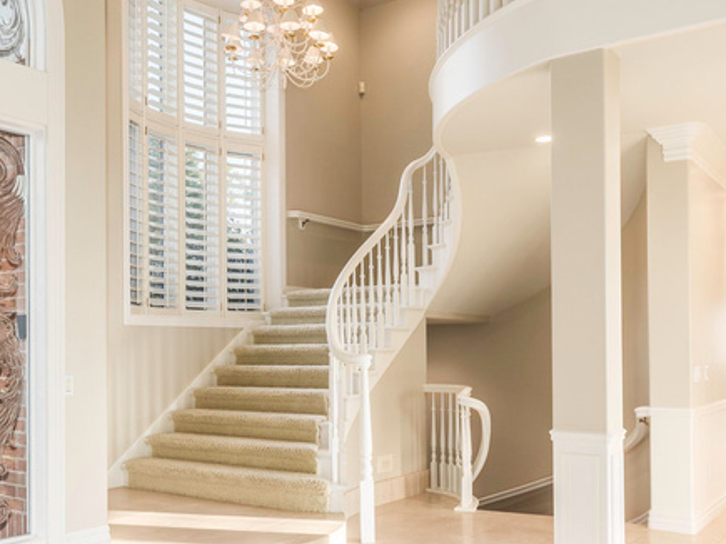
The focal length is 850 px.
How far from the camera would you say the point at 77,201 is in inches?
175

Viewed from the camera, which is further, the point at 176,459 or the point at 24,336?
the point at 176,459

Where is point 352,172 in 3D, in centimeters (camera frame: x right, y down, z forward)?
(-13, -111, 983)

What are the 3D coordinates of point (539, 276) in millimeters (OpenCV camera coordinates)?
(1804, 67, 8794)

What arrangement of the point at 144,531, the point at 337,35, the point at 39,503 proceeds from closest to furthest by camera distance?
the point at 39,503 < the point at 144,531 < the point at 337,35

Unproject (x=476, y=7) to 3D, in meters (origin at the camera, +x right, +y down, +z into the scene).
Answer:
(0.69, -1.60, 5.37)

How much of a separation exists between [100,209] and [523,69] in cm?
242

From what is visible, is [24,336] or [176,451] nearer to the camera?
[24,336]

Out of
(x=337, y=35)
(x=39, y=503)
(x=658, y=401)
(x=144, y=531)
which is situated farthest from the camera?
(x=337, y=35)

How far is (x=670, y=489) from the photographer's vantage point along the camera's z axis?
603cm

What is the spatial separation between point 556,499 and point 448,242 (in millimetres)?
2825

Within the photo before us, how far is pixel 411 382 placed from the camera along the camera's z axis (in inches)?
281

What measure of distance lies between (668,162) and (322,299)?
350 cm

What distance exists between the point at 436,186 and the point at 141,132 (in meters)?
2.56

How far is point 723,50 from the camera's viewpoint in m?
4.50

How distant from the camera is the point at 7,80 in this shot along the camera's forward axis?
4155 millimetres

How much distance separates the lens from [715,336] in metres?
6.93

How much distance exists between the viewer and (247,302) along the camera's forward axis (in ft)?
27.0

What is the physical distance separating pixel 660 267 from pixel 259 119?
13.9 feet

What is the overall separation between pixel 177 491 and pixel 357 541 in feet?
4.85

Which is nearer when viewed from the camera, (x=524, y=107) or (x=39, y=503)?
(x=39, y=503)

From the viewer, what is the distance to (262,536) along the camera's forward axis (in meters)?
4.89

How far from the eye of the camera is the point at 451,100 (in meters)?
5.50
